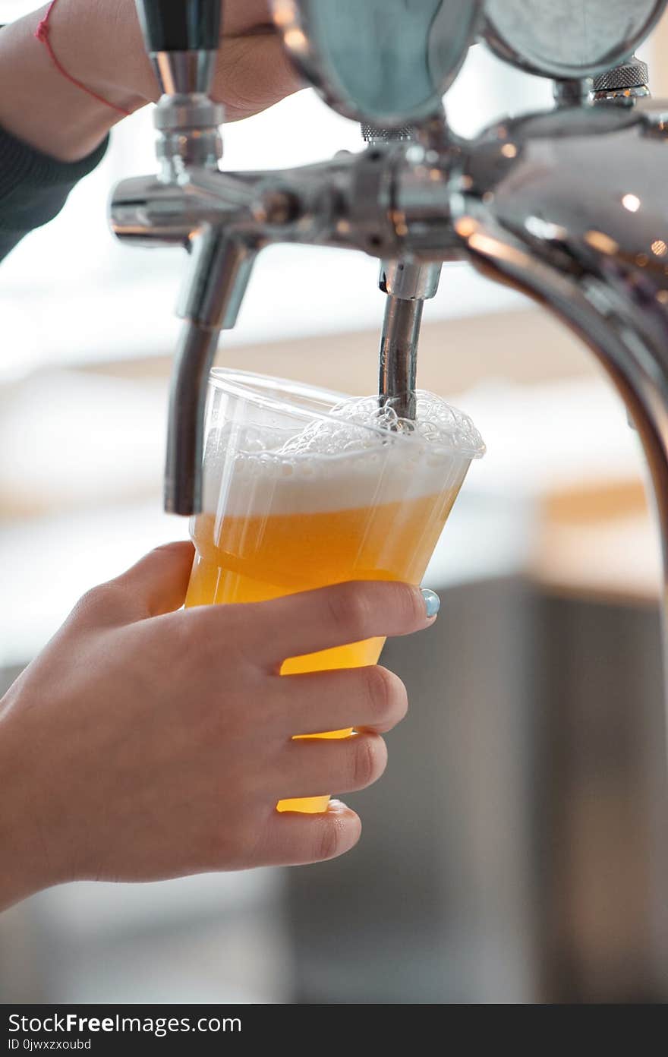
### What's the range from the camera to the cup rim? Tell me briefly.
64 centimeters, roughly.

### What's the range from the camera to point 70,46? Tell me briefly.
78 centimeters, roughly.

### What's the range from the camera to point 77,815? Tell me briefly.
59 centimeters, roughly.

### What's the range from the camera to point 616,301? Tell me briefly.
43 centimeters, roughly.

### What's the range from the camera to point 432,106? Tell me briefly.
45 centimeters, roughly.

